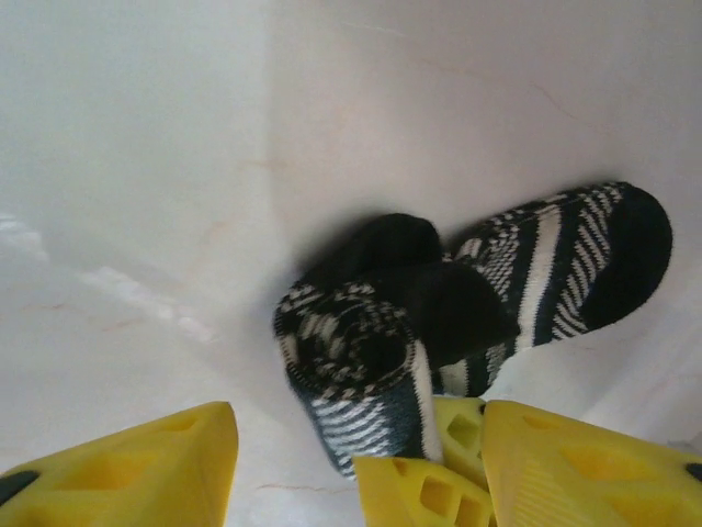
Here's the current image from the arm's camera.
Query: What is the true 3D distance from the surface at (24,105) to the surface at (412,238), in cm? A rough figure will do. Reply in plain English.
Result: Best guess: 10 centimetres.
Query: The surface at (387,157) is how far from the camera, in cm? A rough figure will do. Reply in plain English.
Result: About 13 centimetres.
Query: I want to know how far the surface at (24,105) is from the camera. Answer in cm. A rough figure will do. Reply in plain English.
Result: About 9 centimetres from the camera.
Query: In terms of distance to the camera, which is greater: the surface at (658,374) or the surface at (339,245)? Reply in plain English.
Result: The surface at (658,374) is the farther one.
